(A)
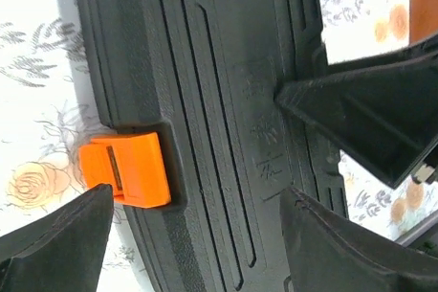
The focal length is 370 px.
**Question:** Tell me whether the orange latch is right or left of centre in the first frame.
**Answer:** left

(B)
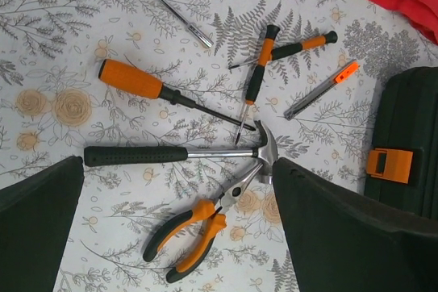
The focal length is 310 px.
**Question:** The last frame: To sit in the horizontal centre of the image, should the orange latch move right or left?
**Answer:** left

